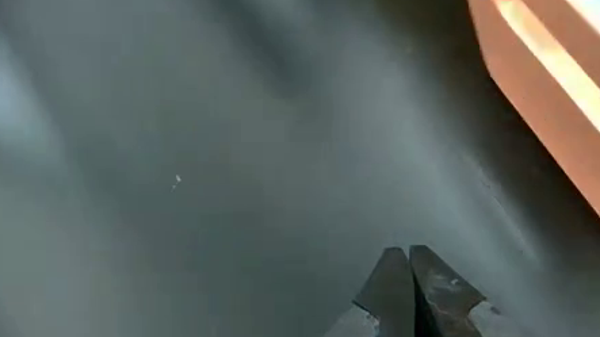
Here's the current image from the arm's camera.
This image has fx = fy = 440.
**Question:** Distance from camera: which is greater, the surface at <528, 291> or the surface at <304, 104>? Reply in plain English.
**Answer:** As for the surface at <528, 291> and the surface at <304, 104>, the farther away is the surface at <304, 104>.

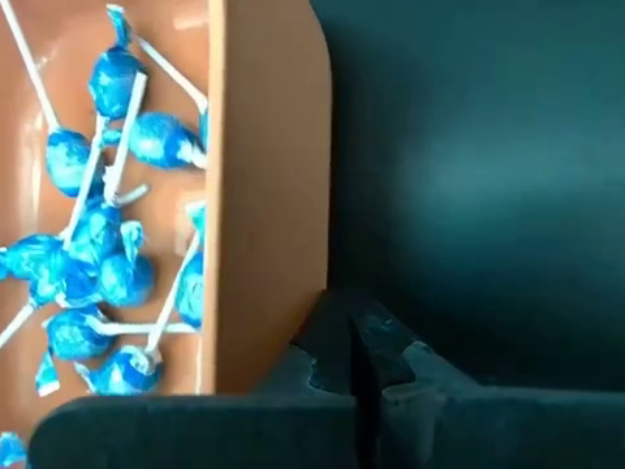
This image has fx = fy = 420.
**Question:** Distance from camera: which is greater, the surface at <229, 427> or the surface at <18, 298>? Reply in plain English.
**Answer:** As for the surface at <229, 427> and the surface at <18, 298>, the farther away is the surface at <18, 298>.

